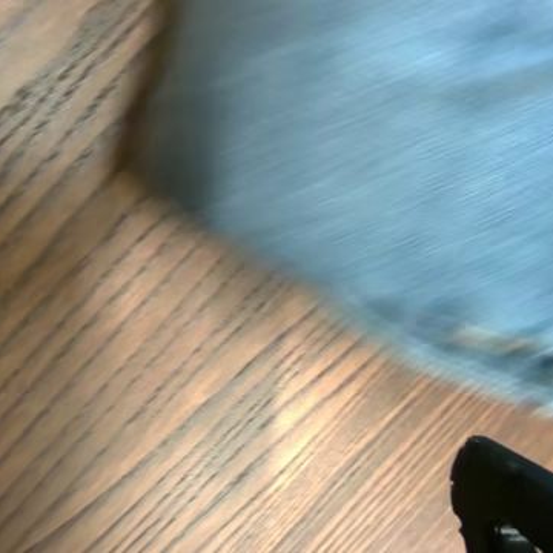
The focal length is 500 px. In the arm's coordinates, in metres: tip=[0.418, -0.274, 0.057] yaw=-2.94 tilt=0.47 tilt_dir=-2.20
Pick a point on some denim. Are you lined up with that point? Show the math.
Denim: at (443, 151)
Going straight down, the gripper lands at: (147, 361)
Error right in the picture ≈ 0.100 m
Error up in the picture ≈ 0.066 m
Picture right, in the arm's axes = (cos(yaw), sin(yaw)) = (cos(-2.94), sin(-2.94)) = (-0.980, -0.200)
Picture up, in the arm's axes = (-sin(yaw), cos(yaw)) = (0.200, -0.980)
Move = error right × picture right + error up × picture up = 0.100 × (-0.980, -0.200) + 0.066 × (0.200, -0.980) = (-0.085, -0.085) m
New position = tip + move = (0.418, -0.274) + (-0.085, -0.085) = (0.333, -0.359) m
Distance to move = √((-0.085)² + (-0.085)²) = 0.120 m
Lined up (within 0.02 m)? 0.120 ≥ 0.02, so no
